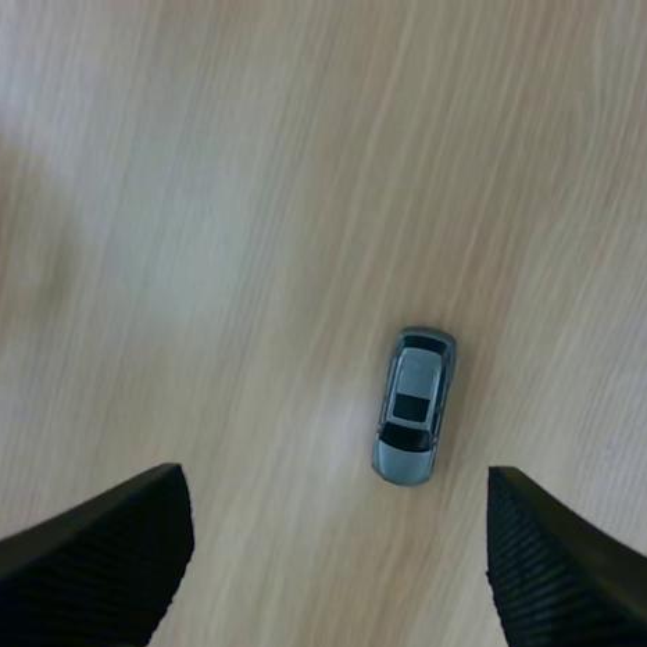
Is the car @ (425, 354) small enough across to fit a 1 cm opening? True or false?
false
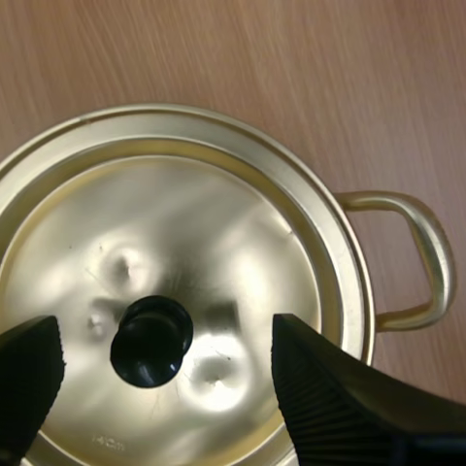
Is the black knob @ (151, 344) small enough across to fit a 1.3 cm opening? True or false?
false
